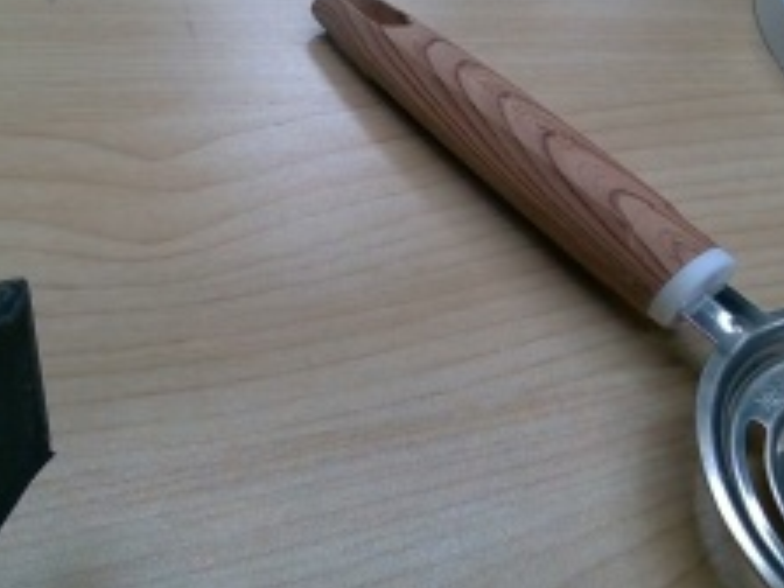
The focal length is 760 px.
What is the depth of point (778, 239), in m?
0.174
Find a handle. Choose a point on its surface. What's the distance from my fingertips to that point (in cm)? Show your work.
Where the fingertips would meet: pixel (407, 307), depth ~ 11.2 cm
Handle: pixel (603, 215), depth ~ 14.5 cm
Ahead = object depth - fingertip depth = 14.5 - 11.2 = 3.3 cm
Right of the fingertips ~ 4.0 cm
Down from the fingertips ~ -1.7 cm
Distance = sqrt(ahead**2 + right**2 + down**2) = sqrt(3.3**2 + 4.0**2 + (-1.7)**2) = 5.5 cm
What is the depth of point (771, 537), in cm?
11.4
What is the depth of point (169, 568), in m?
0.111
